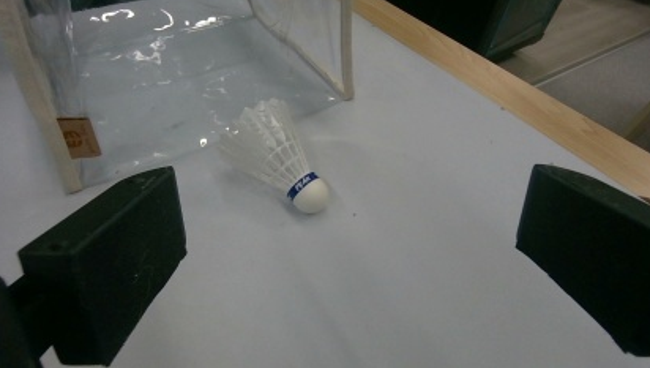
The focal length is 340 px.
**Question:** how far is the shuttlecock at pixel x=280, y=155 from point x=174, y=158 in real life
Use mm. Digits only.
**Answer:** 99

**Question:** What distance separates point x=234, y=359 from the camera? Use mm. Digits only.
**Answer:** 183

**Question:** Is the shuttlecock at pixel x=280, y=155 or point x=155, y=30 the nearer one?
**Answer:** shuttlecock at pixel x=280, y=155

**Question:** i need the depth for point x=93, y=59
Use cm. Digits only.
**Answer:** 36.2

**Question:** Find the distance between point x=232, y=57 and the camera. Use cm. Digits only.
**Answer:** 37.3

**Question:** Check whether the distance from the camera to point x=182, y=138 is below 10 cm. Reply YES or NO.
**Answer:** NO

